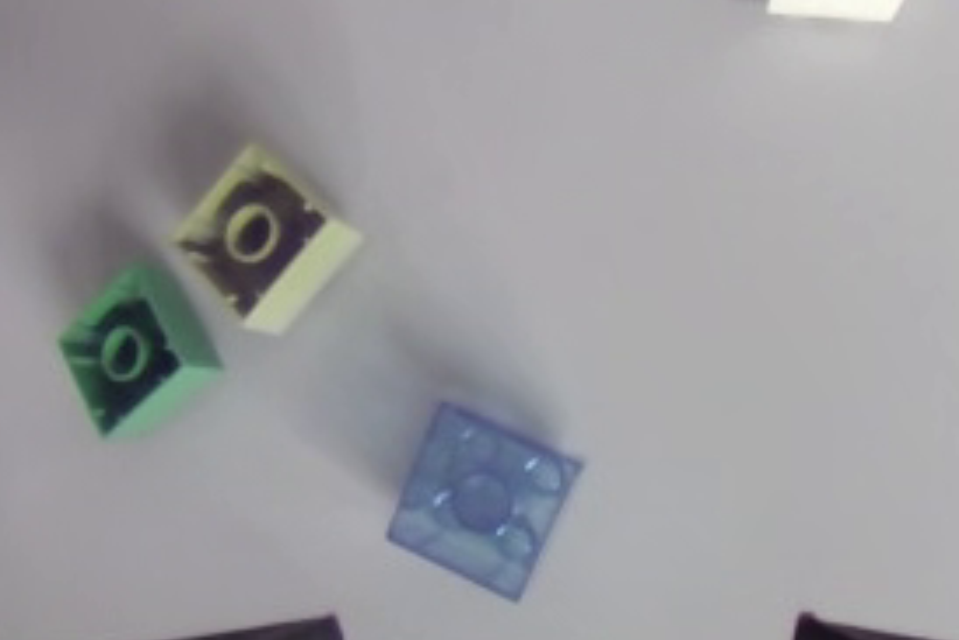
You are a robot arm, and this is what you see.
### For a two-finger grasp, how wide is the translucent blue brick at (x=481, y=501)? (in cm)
Approximately 3.1 centimetres.

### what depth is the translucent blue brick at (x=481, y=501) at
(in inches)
Maybe 6.3 inches.

